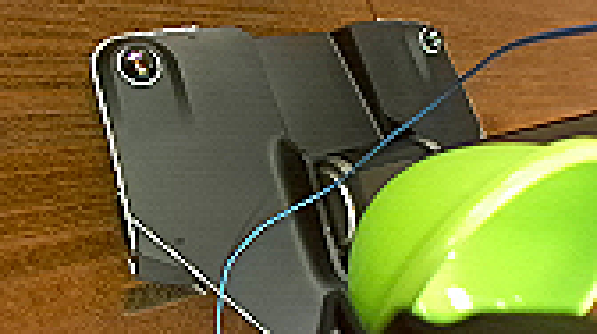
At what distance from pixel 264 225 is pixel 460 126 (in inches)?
17.74

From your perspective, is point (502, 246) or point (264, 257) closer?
point (502, 246)

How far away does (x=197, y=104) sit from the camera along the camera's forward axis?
445mm

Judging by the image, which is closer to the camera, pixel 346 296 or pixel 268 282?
pixel 346 296

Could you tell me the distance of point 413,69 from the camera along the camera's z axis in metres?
0.63

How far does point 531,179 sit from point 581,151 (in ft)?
0.07

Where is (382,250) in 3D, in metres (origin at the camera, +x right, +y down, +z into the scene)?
(0.030, 0.030, 0.117)

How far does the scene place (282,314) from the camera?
0.40 m

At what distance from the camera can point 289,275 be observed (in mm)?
419

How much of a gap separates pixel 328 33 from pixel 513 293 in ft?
1.89

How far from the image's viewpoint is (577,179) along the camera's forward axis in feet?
0.42

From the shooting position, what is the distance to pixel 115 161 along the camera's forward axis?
1.273 feet

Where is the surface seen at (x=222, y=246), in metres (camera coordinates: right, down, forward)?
(-0.095, 0.099, 0.400)

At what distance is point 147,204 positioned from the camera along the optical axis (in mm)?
388

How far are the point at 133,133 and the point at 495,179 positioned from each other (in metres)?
0.41

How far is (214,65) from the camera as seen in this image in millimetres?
471
